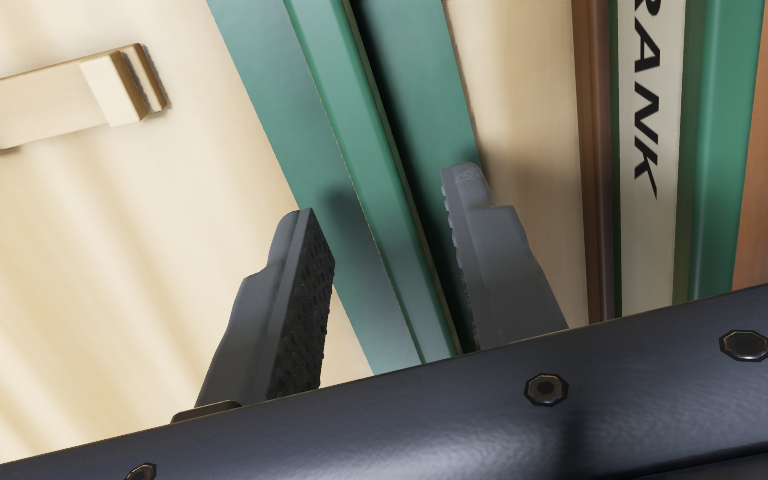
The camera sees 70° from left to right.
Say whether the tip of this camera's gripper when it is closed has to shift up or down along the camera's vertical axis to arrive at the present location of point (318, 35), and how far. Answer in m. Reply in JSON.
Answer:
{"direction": "up", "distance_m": 0.044}

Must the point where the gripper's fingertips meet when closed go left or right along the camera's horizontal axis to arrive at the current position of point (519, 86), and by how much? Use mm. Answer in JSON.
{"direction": "right", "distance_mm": 42}

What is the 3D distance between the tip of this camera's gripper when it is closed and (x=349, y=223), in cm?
3.3

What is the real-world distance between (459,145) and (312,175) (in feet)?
0.16

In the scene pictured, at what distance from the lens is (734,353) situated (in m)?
0.06

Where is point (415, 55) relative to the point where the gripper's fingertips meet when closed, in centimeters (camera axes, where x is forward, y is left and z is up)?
(0.2, -0.9, 4.7)

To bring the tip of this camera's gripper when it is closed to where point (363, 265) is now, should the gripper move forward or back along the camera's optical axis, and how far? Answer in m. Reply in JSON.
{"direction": "forward", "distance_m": 0.040}

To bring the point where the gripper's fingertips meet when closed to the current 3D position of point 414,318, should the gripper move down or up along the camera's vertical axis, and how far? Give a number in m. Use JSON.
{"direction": "down", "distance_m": 0.032}

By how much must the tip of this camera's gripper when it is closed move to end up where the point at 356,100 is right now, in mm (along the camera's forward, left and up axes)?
(-13, 7, 30)

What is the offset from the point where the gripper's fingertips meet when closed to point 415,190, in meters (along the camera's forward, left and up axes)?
(0.024, -0.010, 0.010)

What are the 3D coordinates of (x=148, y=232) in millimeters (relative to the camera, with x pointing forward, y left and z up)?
(197, 85, 3)

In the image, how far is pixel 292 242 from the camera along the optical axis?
138mm

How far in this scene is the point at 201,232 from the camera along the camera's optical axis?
19.8 centimetres

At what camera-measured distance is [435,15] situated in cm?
15.3

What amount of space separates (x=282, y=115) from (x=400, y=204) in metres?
0.05

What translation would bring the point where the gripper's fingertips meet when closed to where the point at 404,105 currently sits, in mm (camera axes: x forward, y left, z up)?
(10, -6, 34)

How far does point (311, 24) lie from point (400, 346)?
5.04 inches

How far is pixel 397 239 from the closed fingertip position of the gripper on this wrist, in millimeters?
11

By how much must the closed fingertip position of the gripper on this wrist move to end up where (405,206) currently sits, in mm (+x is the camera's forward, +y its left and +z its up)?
(4, -6, 3)

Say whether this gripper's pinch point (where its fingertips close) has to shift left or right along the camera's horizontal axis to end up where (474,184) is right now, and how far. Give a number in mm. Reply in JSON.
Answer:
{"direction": "right", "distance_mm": 22}
